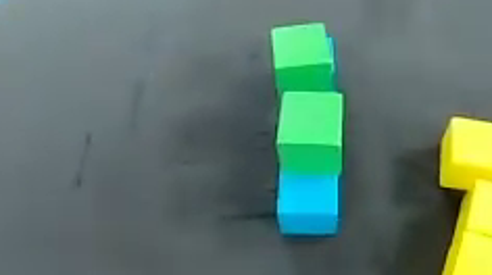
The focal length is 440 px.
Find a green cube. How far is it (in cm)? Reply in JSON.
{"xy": [313, 113], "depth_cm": 20.8}
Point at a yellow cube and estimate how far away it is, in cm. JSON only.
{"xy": [474, 144], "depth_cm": 23.0}
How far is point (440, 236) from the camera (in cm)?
23.8
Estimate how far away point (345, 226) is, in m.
0.243
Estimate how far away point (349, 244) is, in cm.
23.8
